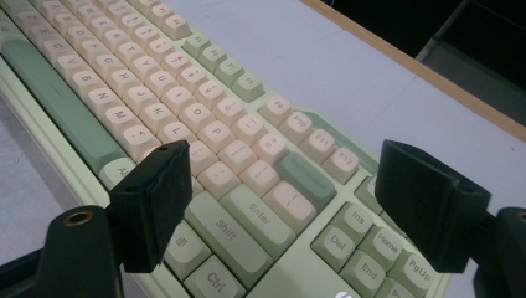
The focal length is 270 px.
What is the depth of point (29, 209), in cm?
14.0
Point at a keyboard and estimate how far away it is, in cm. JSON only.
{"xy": [120, 83], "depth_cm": 17.1}
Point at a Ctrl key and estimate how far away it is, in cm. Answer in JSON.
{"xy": [211, 282], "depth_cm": 11.5}
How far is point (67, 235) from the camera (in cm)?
5.8
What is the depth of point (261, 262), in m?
0.124
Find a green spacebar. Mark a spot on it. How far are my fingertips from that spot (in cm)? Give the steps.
Where the fingertips would meet: at (283, 164), depth ≈ 11.2 cm
Green spacebar: at (96, 145), depth ≈ 14.2 cm
Forward = object depth - fingertip depth = 14.2 - 11.2 = 3.0 cm
Right of the fingertips ≈ -9.7 cm
Down from the fingertips ≈ -0.8 cm
Straight-line distance = √(forward² + right² + down²) = √(3.0² + (-9.7)² + (-0.8)²) = 10.2 cm
